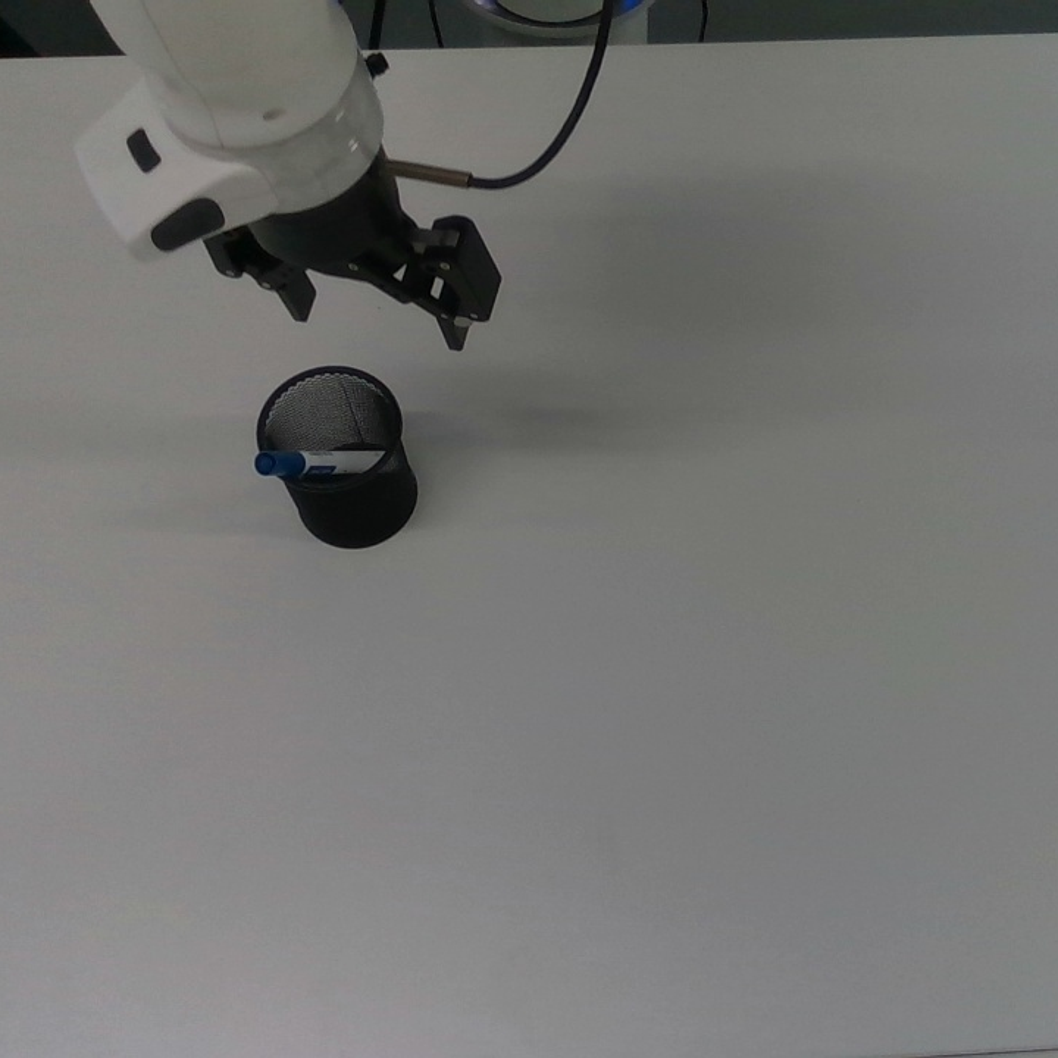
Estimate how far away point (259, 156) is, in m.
0.539
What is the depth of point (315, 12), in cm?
50.1
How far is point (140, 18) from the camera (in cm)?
46.6
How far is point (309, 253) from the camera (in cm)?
61.9
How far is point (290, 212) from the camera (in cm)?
59.0
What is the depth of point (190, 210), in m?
0.552
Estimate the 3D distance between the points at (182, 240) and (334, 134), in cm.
8.2
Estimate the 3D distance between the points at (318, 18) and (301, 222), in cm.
11.0
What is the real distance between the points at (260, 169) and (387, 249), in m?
0.108
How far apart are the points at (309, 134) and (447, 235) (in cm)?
11.7
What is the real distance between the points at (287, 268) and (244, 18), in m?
0.216
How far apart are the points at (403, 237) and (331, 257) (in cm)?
4.4
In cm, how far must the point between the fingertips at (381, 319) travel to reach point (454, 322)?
5.8
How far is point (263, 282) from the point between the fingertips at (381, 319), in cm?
6.9
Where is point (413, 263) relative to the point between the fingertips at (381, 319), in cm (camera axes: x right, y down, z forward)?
3.0, -2.0, -6.0
